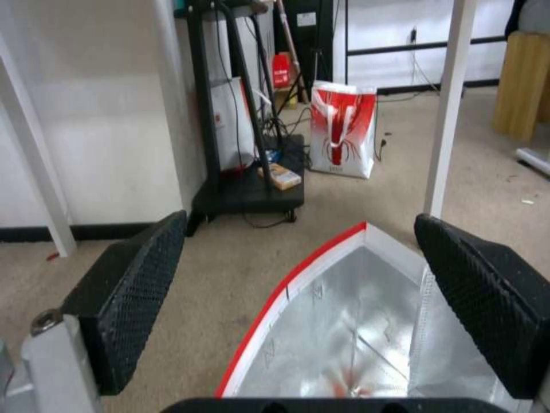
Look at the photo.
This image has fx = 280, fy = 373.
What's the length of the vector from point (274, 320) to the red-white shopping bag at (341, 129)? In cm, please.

98.9

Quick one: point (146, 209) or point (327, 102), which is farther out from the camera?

point (327, 102)

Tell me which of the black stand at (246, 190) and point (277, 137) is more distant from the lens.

point (277, 137)

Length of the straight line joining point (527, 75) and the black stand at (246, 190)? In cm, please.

152.6

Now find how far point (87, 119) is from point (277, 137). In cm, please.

80.7

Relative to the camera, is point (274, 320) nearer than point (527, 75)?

yes

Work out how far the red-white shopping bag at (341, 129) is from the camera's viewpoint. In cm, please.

117.5

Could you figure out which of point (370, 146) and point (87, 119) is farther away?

point (370, 146)

